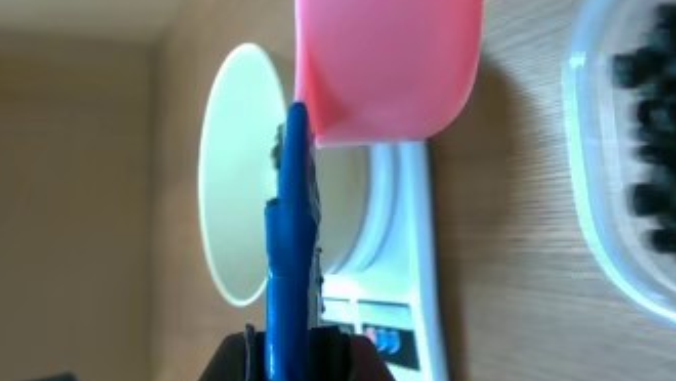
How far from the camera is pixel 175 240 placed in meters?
1.00

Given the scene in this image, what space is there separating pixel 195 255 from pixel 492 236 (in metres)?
0.60

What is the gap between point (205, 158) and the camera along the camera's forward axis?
0.50 metres

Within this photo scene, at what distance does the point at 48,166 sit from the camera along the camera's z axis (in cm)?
109.3

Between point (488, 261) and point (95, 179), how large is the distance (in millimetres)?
907

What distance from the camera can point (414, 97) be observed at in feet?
0.43

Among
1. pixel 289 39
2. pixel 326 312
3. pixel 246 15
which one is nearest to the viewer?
pixel 326 312

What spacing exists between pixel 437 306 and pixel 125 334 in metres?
0.87

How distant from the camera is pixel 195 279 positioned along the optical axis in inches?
35.23

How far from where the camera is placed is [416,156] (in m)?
0.40

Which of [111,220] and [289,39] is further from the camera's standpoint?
[111,220]

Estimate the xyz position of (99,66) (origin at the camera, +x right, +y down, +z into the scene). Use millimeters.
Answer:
(-422, -218, 1136)

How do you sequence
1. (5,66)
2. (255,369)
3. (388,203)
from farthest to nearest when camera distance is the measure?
(5,66)
(388,203)
(255,369)

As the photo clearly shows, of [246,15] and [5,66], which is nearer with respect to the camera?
[246,15]

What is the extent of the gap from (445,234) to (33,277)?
883 millimetres

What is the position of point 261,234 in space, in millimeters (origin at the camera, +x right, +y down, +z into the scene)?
(-57, 32, 495)

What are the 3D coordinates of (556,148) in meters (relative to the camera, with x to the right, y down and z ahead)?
(0.105, -0.021, 0.327)

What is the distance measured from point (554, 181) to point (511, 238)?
44 mm

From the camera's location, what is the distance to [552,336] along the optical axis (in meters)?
0.33

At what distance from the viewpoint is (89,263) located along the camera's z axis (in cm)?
111.7

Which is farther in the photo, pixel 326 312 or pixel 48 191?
pixel 48 191

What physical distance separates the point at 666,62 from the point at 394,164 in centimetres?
21.7

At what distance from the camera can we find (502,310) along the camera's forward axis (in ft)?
1.19
